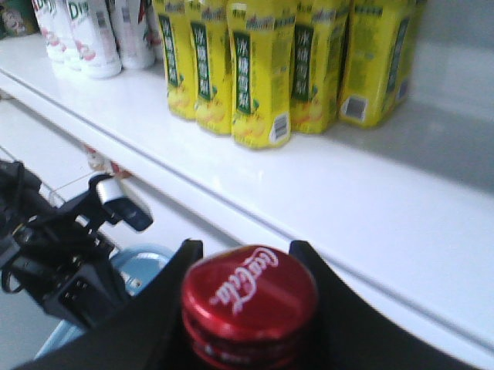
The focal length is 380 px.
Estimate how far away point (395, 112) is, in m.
0.525
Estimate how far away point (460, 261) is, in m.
0.300
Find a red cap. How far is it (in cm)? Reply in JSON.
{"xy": [249, 297], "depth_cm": 7.6}
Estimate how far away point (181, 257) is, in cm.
10.1
